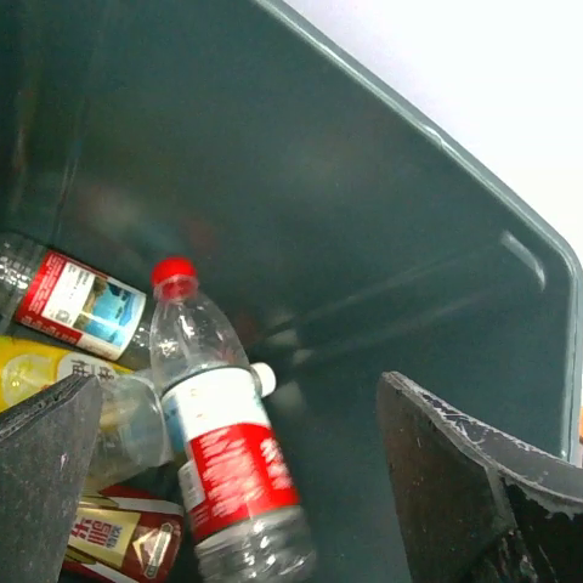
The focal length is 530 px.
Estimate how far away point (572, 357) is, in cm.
24.5
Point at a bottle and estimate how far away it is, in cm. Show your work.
Position in the image: (43, 290)
Edge pixels: (55, 336), (85, 265)
Apparent size = sqrt((85 - 55)^2 + (336 - 265)^2) = 77 px
Actual size ≈ 6.1 cm
Distance from the camera = focal length * actual size / apparent size = 530 * 6.1 / 77 = 42.0 cm
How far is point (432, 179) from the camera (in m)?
0.265
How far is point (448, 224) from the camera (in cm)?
28.3
